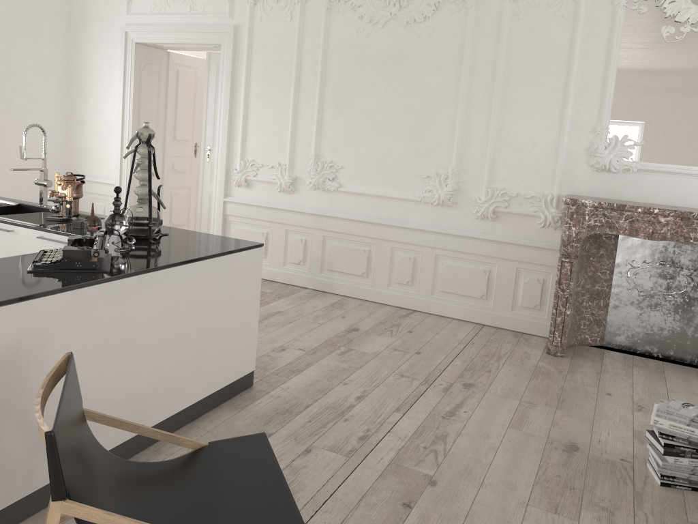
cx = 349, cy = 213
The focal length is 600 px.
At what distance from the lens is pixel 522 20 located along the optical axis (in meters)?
5.06

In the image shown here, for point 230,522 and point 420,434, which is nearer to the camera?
point 230,522

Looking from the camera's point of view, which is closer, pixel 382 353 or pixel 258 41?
pixel 382 353

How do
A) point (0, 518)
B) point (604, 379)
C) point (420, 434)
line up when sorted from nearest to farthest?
point (0, 518), point (420, 434), point (604, 379)

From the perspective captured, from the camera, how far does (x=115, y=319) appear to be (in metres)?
2.58

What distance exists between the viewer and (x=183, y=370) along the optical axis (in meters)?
3.05

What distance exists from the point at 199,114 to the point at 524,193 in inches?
181

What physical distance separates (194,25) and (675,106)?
4.68 meters

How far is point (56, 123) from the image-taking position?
7264 millimetres

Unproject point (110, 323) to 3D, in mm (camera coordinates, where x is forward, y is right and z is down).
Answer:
(2559, -1012, 467)

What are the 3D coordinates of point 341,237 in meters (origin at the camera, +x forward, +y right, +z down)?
(5.92, -0.07, 0.23)

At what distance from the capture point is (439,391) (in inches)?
151

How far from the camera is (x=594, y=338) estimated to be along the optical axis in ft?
16.6

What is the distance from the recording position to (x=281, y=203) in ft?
20.3

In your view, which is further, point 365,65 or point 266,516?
point 365,65

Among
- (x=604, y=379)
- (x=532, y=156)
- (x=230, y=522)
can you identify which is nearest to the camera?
(x=230, y=522)

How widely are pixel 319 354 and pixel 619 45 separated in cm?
334

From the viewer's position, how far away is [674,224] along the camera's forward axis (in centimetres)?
428

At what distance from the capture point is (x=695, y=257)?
4748 mm

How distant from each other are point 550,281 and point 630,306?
2.16 ft

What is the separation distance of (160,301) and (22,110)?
516 cm

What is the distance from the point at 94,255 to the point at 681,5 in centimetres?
447

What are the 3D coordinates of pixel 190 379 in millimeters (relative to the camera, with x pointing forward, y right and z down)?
(3107, -817, 855)
